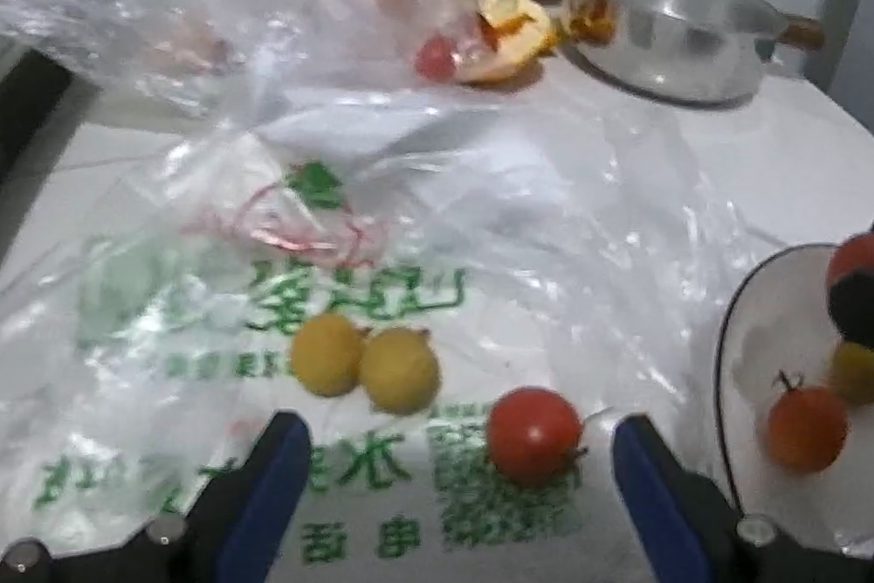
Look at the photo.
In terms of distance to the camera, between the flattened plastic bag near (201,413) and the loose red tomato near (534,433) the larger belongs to the flattened plastic bag.
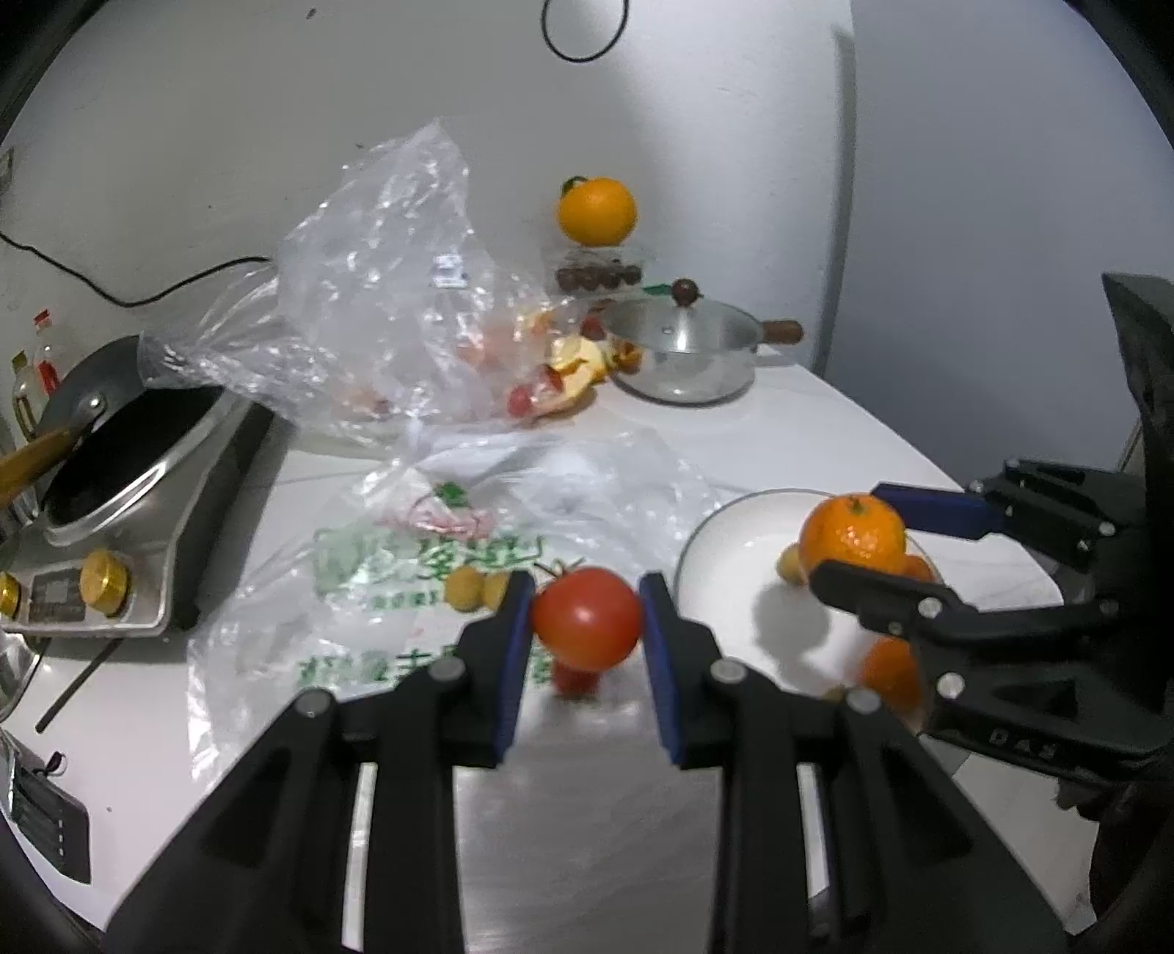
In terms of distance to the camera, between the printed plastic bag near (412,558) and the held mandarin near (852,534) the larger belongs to the printed plastic bag.
